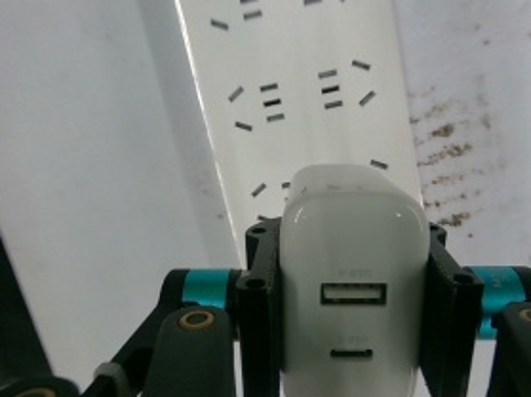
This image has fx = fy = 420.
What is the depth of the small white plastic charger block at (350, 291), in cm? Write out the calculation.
Real size ≈ 3.0 cm
Endpoints: (284, 291), (423, 291)
Size in the image = 423 − 284 = 139 px
Distance from the camera = focal length × real size ÷ size in the image = 420 × 3.0 ÷ 139 = 9.1 cm
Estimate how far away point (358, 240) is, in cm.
8.5
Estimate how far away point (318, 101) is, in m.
0.175
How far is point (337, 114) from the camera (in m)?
0.176
